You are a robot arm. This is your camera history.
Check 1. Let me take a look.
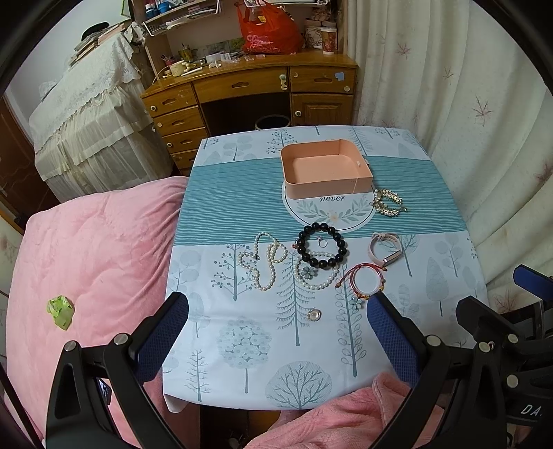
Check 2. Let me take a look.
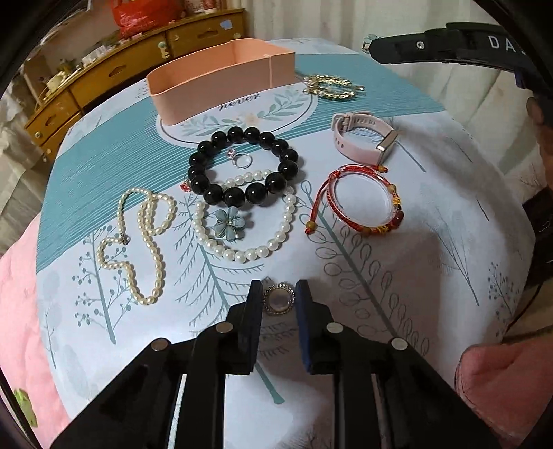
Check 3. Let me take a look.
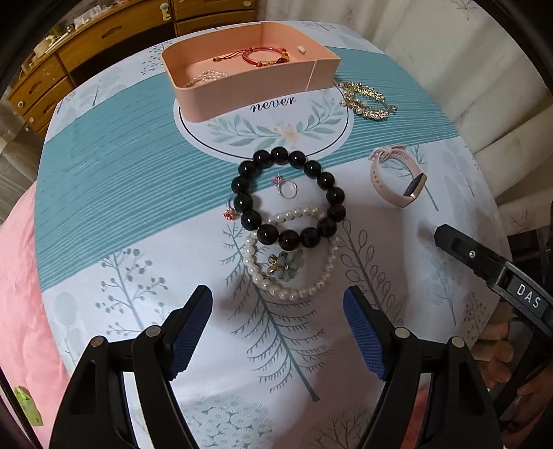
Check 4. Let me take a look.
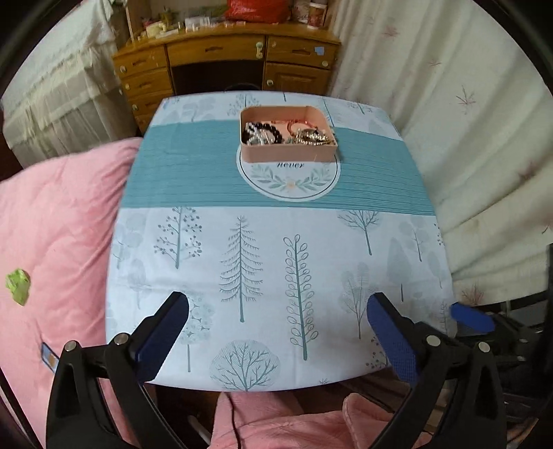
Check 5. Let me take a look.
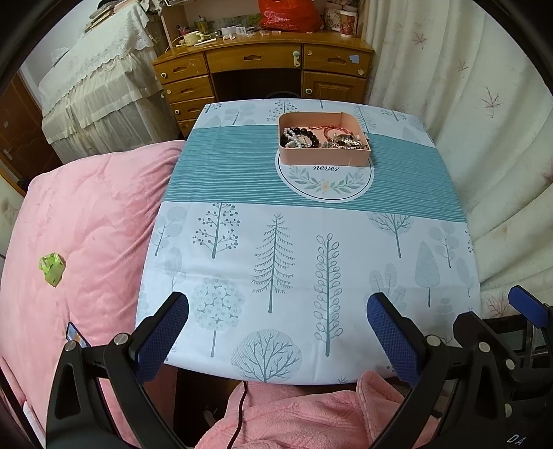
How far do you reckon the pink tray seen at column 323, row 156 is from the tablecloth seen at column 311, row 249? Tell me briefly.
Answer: Best guess: 0.182 m.
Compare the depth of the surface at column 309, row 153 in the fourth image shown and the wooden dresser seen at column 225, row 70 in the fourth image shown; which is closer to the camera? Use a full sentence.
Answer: The surface at column 309, row 153 in the fourth image shown is closer.
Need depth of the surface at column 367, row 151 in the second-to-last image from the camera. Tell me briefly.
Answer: Maybe 0.434 m.
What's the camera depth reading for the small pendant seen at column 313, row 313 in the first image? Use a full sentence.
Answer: The camera is 0.316 m from the small pendant seen at column 313, row 313 in the first image.
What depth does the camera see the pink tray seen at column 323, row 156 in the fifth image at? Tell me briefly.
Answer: 0.383 m from the camera.
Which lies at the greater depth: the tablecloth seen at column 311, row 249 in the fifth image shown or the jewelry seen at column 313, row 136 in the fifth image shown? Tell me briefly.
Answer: The farther one is the jewelry.
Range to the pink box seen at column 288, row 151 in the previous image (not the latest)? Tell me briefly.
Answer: Maybe 0.368 m.
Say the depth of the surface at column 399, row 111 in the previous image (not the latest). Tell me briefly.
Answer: About 0.502 m from the camera.
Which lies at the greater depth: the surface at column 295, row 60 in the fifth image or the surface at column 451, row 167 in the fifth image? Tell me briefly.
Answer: the surface at column 295, row 60 in the fifth image
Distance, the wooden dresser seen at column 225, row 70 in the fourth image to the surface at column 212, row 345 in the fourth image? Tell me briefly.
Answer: Just about 1.351 m.
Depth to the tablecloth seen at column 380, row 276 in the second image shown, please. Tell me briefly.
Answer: Close to 0.131 m.
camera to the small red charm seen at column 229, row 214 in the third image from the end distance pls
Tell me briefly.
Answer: 0.161 m.
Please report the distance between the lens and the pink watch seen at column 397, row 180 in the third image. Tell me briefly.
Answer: It's roughly 0.193 m from the lens.
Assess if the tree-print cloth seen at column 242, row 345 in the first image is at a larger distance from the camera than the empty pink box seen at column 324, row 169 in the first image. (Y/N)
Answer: N.
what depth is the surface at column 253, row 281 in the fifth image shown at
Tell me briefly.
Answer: Depth: 0.320 m.
